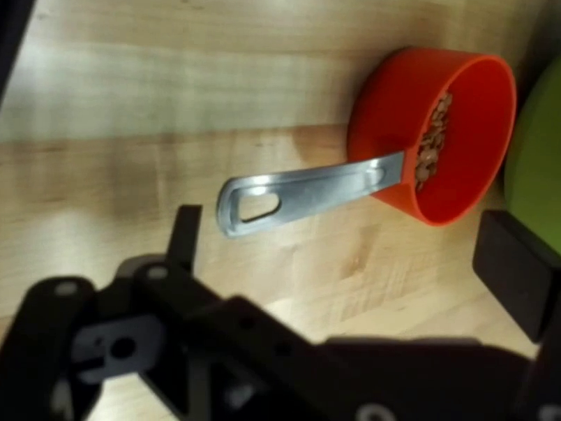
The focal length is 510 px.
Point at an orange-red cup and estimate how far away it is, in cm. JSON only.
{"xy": [425, 72], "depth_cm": 19.2}
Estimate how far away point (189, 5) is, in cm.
15.2
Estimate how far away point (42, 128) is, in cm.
13.8
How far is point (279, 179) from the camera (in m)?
0.152
